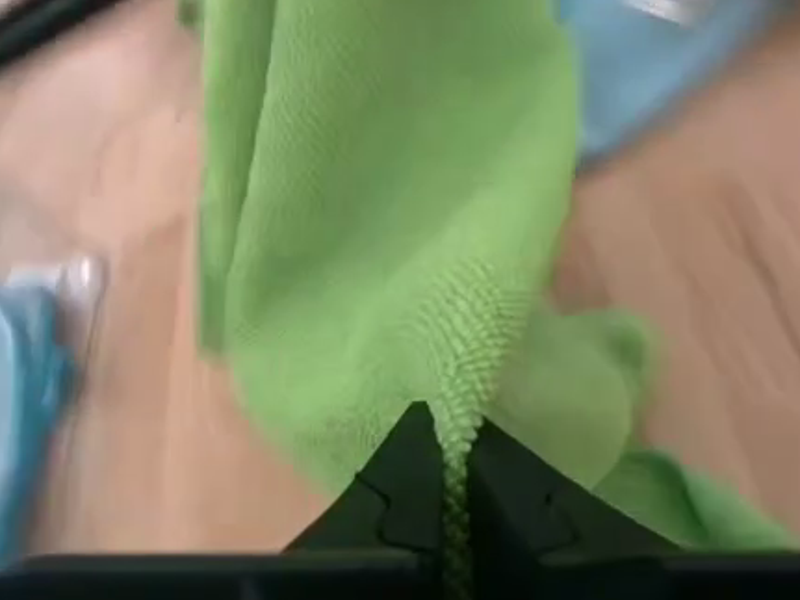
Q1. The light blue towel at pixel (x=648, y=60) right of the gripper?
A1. Yes

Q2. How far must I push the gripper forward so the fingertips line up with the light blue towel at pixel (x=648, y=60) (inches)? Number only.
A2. 6.8

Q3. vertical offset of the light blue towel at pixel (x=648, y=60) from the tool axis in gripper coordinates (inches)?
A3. up 3.0

